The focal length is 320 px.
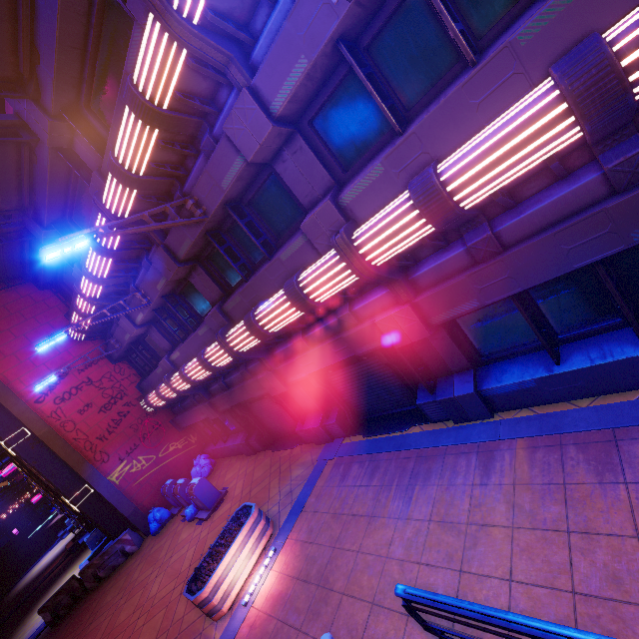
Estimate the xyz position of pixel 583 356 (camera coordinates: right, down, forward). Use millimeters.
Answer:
(4443, 630, 5375)

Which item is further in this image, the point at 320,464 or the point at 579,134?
the point at 320,464

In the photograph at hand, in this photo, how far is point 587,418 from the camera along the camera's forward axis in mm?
5215

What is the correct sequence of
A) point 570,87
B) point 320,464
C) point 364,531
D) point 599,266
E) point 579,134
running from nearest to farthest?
point 570,87 < point 579,134 < point 599,266 < point 364,531 < point 320,464

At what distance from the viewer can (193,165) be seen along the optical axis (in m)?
7.43

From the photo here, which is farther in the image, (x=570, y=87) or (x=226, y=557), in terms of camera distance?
(x=226, y=557)

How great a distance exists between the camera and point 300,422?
11086mm

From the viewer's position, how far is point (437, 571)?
4867mm

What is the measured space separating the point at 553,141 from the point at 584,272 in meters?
2.58

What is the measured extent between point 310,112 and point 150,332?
36.0ft

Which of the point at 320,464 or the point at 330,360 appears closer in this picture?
the point at 330,360

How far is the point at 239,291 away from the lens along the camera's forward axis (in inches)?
333

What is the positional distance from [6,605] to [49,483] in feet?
50.7

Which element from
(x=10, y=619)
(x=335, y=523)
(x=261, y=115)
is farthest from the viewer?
(x=10, y=619)

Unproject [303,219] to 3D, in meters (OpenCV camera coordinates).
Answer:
(-0.36, -2.17, 6.91)

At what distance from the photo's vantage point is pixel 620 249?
167 inches

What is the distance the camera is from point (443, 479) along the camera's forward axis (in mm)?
6148

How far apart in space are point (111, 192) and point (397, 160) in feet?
22.7

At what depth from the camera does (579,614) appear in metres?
3.52

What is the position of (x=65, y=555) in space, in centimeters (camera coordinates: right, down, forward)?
(-1625, 1510, 2044)

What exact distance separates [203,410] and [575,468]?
492 inches

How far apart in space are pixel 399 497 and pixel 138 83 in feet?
30.5

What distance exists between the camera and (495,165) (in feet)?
12.9
